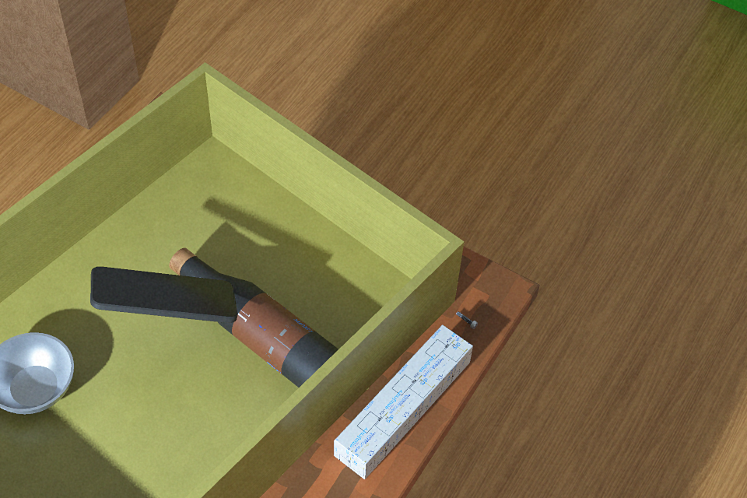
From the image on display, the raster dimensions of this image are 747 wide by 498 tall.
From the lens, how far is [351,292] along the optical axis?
4.642 ft

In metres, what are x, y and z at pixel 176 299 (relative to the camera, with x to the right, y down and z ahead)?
(-0.209, 0.054, 1.283)

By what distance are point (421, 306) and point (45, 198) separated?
1.430 ft

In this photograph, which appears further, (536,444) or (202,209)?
(536,444)

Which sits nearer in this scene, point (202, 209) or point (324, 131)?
point (202, 209)

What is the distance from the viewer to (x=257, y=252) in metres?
1.444

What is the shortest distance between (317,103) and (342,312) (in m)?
1.398

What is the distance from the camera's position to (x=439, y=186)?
260.7 centimetres

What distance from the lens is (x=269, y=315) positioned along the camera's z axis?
1322 millimetres

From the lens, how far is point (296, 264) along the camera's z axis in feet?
4.710

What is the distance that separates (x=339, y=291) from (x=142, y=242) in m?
0.246

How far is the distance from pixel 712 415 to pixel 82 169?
4.627ft

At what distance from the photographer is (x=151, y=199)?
1.486 metres

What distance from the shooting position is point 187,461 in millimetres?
1284

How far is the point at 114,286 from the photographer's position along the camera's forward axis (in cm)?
127.5

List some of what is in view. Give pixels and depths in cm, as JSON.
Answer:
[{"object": "phone", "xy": [163, 295], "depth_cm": 128.4}, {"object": "bowl", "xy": [33, 372], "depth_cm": 133.6}]

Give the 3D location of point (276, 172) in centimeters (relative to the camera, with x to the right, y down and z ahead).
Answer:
(-12.0, -9.5, 149.1)

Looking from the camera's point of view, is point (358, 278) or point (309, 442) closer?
point (309, 442)
